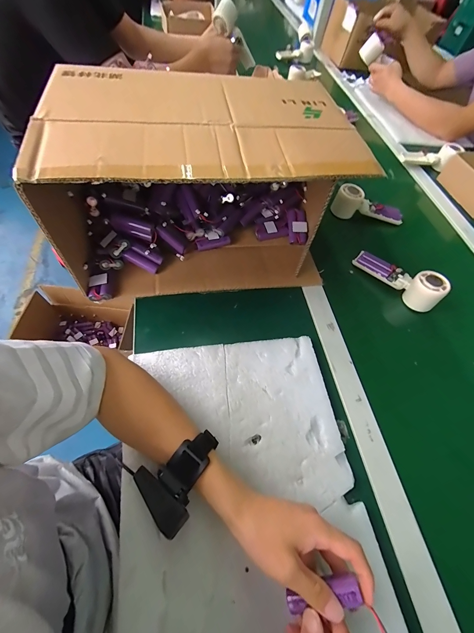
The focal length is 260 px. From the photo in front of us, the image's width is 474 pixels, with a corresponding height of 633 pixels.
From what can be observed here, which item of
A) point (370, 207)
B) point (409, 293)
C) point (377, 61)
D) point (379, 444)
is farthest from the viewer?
point (377, 61)

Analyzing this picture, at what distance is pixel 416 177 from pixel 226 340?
773mm

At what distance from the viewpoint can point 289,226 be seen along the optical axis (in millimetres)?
528

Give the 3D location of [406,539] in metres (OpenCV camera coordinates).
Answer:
(0.209, 0.275, 0.321)

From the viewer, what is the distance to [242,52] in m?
0.790

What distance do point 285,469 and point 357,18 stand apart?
4.966 ft

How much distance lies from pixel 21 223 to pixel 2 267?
0.901ft

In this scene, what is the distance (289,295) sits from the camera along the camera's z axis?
47.7cm

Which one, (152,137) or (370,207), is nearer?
(152,137)

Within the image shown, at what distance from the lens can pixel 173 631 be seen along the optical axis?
0.247 metres

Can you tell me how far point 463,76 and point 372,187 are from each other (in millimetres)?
653

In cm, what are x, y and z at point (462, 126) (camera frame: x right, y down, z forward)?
(71.0, -59.7, 82.0)

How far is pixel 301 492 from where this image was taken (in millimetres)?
317

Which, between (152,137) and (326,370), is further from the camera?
(326,370)

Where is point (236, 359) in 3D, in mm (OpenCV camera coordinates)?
(-1, 65, 393)

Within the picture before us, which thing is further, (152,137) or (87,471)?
(87,471)

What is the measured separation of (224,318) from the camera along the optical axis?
1.428 feet

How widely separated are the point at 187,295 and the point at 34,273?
3.952 ft

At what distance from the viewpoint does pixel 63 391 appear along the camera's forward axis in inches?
9.47

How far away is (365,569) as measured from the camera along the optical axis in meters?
0.231

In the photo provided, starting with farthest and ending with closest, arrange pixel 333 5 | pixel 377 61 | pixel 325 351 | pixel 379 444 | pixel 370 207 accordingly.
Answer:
pixel 333 5 → pixel 377 61 → pixel 370 207 → pixel 325 351 → pixel 379 444

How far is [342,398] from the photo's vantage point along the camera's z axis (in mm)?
394

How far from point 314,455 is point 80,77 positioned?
60.4 cm
